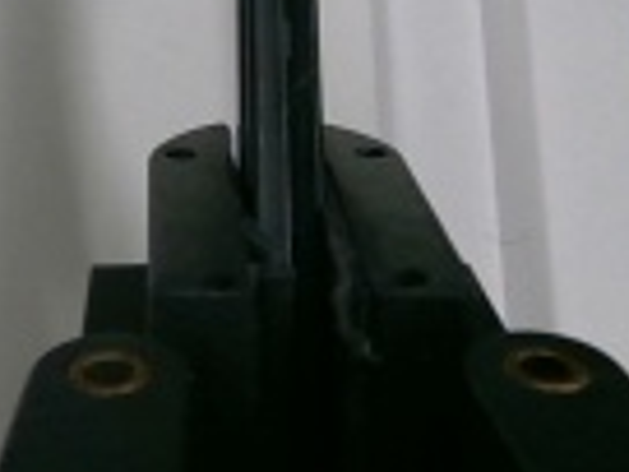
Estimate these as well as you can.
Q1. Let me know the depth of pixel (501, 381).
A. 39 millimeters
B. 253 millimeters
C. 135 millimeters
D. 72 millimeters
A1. D

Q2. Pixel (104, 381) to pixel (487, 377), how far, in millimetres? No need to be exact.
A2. 27 millimeters

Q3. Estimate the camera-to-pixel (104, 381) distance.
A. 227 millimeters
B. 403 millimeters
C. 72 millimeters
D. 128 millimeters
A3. C

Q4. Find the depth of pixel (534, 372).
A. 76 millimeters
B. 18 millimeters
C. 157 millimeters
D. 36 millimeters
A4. A

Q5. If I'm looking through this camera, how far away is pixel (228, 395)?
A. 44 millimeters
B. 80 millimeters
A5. B

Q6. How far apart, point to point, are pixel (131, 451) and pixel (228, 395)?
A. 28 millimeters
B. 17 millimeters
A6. B

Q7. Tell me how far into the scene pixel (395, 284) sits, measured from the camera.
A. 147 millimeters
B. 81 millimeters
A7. B

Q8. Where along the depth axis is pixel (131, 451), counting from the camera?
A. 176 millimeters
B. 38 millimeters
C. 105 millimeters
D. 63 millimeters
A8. D

